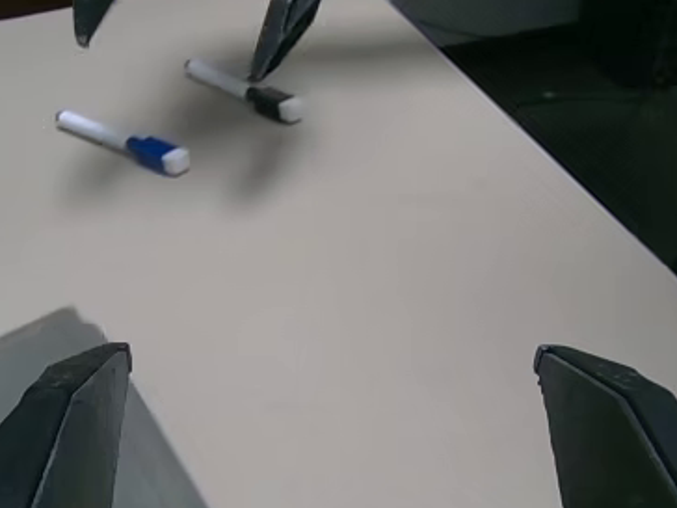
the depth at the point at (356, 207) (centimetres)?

31.5

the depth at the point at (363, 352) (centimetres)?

24.0

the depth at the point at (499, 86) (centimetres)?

260.7

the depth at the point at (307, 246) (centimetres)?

29.5

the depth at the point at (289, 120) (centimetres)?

38.9

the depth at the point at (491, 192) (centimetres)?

31.4

